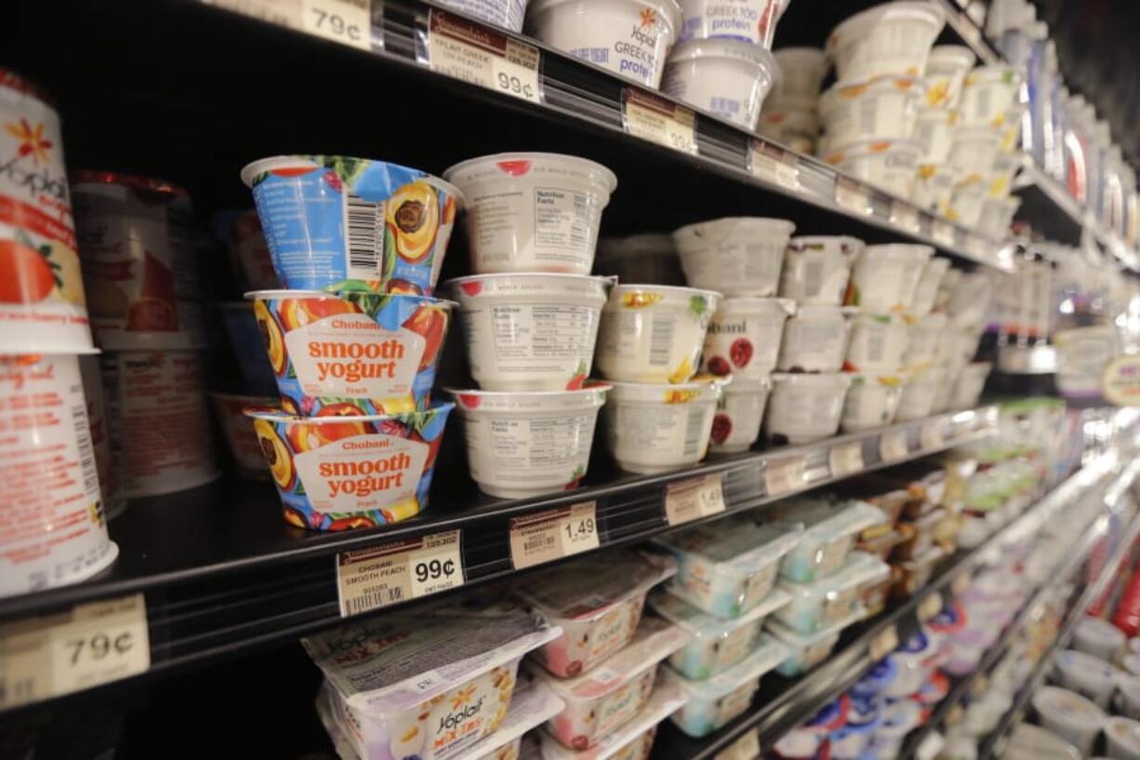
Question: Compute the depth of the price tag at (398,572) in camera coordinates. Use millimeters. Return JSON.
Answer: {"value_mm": 264}

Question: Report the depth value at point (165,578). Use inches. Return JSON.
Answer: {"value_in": 8.4}

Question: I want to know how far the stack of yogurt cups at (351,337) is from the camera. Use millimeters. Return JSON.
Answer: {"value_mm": 258}

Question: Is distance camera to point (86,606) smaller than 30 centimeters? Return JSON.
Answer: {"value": true}

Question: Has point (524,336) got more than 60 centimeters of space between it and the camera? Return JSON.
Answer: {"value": false}

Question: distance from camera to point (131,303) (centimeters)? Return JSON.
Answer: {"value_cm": 28.2}

